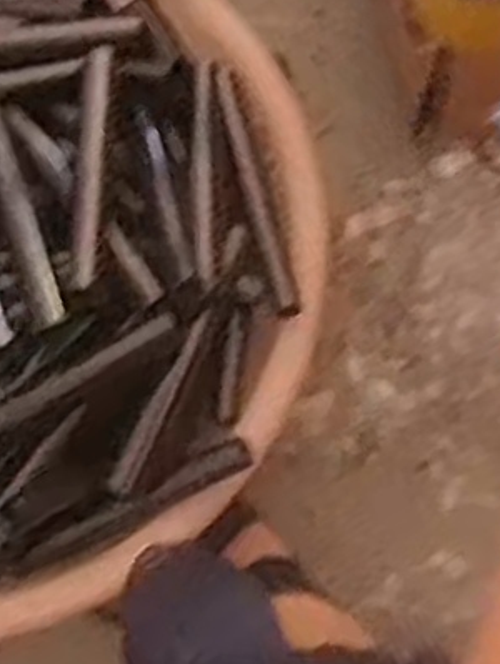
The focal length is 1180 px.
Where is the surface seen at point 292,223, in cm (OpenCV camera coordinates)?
(2.3, -5.9, 63.6)

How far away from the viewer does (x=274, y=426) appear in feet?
1.99

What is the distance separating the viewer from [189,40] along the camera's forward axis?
26.84 inches

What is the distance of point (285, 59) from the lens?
2.622 feet

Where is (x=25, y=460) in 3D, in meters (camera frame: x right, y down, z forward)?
(-0.112, 0.063, 0.598)

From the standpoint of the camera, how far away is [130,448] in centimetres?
58.5

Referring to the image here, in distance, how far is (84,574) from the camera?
23.88 inches

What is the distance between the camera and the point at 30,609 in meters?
0.60

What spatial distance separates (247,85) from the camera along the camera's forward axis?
2.149ft

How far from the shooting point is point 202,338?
0.60 m

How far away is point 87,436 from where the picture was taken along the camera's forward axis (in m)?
0.59
